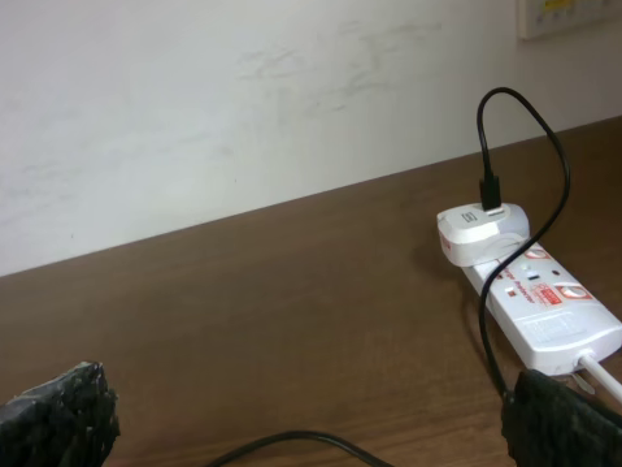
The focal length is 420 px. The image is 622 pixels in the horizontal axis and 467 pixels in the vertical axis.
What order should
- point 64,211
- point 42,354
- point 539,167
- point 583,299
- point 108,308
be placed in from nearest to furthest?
point 583,299
point 42,354
point 108,308
point 539,167
point 64,211

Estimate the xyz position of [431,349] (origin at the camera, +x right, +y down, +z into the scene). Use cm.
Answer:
(9.2, 8.8, 32.2)

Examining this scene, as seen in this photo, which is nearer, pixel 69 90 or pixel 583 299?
pixel 583 299

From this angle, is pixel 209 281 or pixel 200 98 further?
pixel 200 98

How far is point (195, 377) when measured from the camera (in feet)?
1.170

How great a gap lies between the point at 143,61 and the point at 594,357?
56.1cm

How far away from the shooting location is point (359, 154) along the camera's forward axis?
23.99 inches

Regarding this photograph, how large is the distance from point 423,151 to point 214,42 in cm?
32.2

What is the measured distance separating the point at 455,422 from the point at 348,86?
1.435ft

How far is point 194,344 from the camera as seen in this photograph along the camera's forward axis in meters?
0.397

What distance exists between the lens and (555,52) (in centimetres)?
56.1

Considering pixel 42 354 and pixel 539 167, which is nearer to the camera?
pixel 42 354

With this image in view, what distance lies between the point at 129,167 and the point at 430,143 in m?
0.432

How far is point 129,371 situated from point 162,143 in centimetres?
32.0

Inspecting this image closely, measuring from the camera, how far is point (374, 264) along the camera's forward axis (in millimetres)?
438

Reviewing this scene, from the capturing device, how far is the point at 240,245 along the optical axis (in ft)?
1.806

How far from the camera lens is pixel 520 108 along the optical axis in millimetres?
596

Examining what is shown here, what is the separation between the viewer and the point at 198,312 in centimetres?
44.1

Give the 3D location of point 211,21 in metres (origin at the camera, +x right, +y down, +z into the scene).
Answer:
(-0.124, -0.262, 0.519)

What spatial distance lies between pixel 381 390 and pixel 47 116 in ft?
1.787

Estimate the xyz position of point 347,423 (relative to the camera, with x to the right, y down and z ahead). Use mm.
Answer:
(25, 128, 284)

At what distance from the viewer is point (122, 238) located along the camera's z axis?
64.3cm

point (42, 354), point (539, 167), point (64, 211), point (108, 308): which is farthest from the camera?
point (64, 211)
